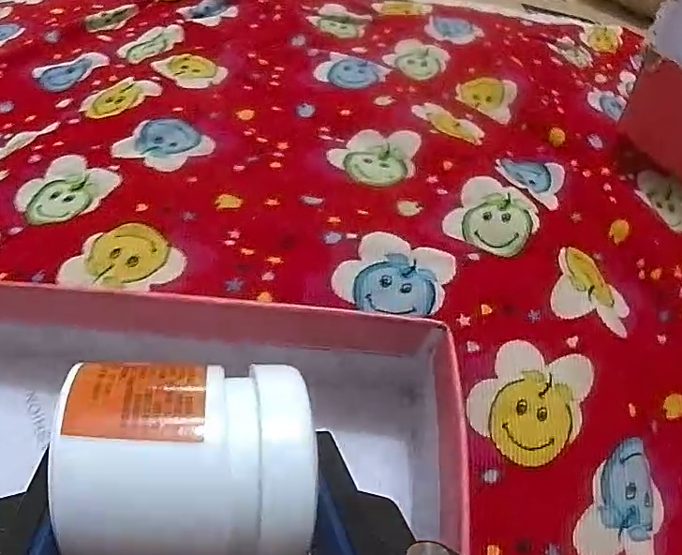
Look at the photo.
In the real scene, the surface at x=407, y=425 and the surface at x=585, y=307 are separated by 7.4 cm, point to point.
Relative to the camera, the surface at x=407, y=425 sits at a depth of 14.9 cm.
The distance from the camera to the surface at x=136, y=377 is 10.1 cm.
The surface at x=632, y=22 lies at a distance from the surface at x=416, y=298 of about 46.0 cm.
As the crow flies, the surface at x=267, y=296 to the surface at x=451, y=477 is 8.2 cm.
Between the surface at x=585, y=307 and the surface at x=451, y=477, the one more in the foreground is the surface at x=451, y=477.
The surface at x=416, y=298 sits 18.1 cm from the camera.
The surface at x=632, y=22 and the surface at x=267, y=296 differ in depth, and the closer of them is the surface at x=267, y=296.
